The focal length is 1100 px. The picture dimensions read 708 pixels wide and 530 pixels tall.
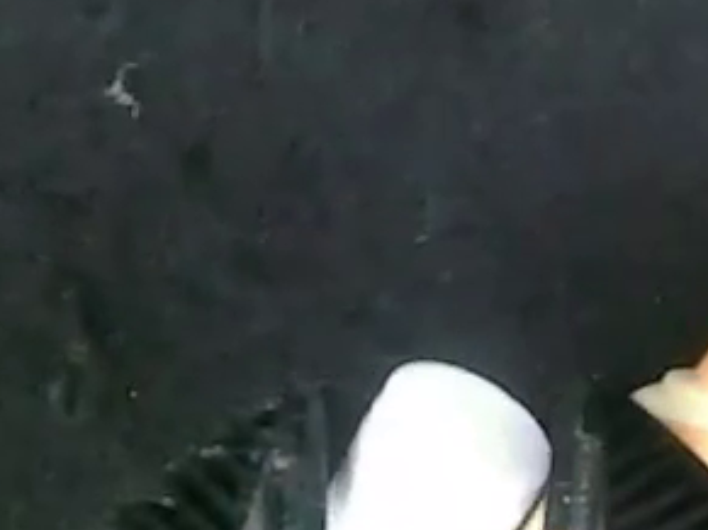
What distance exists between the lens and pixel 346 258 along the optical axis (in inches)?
4.73

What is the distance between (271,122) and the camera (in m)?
0.114

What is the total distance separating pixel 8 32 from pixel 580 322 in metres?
0.067

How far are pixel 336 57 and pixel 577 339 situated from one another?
0.041 meters

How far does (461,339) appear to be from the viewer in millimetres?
124

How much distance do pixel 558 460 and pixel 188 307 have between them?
0.045 metres

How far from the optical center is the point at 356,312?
0.404 ft

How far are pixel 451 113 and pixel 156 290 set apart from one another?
39mm

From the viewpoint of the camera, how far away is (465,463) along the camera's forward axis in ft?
0.404

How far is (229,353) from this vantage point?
0.127 m

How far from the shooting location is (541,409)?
0.128 meters

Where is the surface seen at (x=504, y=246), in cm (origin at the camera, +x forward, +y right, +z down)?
(11.8, 1.6, -0.2)

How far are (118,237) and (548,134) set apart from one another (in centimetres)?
4.7

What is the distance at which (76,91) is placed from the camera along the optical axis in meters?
0.114

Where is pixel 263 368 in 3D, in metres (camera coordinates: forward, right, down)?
(0.127, -0.010, 0.012)

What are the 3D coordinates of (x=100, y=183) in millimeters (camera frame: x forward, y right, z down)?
(118, -27, -9)

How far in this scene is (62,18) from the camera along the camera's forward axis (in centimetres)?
11.1
